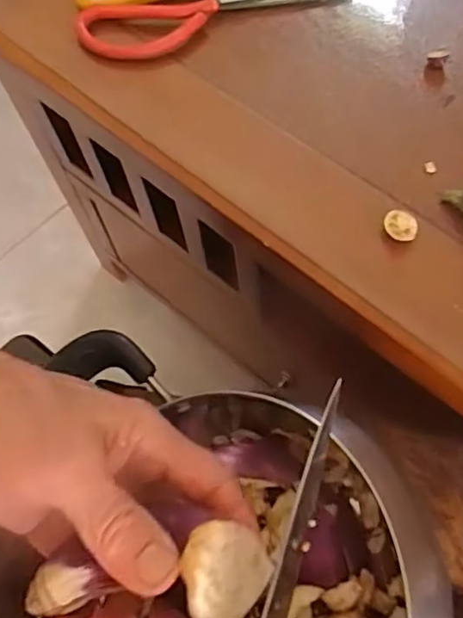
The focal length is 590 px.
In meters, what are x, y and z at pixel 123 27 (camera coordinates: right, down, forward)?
(-0.086, -0.224, 0.452)

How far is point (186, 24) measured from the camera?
1.410 ft

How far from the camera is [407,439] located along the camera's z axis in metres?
0.362

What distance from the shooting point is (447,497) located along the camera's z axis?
33.9 centimetres

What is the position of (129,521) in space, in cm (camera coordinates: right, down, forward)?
(-3.4, 7.1, 21.7)

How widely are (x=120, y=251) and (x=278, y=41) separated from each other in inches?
15.02

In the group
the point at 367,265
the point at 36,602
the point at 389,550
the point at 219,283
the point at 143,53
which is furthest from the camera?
the point at 219,283

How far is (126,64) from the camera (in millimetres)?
440

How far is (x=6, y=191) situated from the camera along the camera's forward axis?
1.008 meters

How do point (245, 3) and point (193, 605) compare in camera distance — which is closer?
point (193, 605)

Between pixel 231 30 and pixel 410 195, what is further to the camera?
pixel 231 30

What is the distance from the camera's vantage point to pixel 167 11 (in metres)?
0.439

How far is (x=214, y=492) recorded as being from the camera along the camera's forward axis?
24.3 centimetres

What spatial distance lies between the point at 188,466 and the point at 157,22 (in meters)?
0.354

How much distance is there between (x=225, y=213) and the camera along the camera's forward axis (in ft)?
1.236

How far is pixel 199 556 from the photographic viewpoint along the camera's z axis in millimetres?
219

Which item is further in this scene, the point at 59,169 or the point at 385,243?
the point at 59,169

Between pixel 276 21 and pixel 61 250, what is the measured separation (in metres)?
0.606

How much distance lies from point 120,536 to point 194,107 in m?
0.383

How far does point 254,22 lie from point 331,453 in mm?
325

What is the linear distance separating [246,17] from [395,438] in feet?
1.091

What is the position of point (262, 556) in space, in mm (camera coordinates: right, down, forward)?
(13, 90, 232)

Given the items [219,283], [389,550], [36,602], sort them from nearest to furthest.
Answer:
[36,602]
[389,550]
[219,283]
